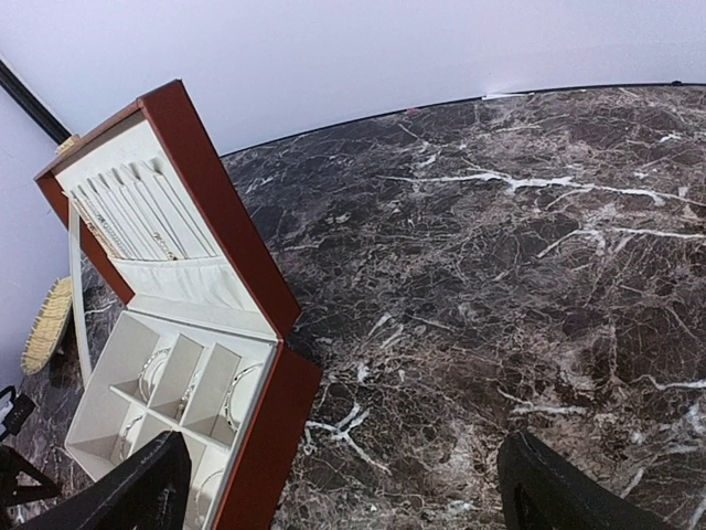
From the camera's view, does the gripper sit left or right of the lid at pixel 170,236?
right
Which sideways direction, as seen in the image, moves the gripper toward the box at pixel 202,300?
left
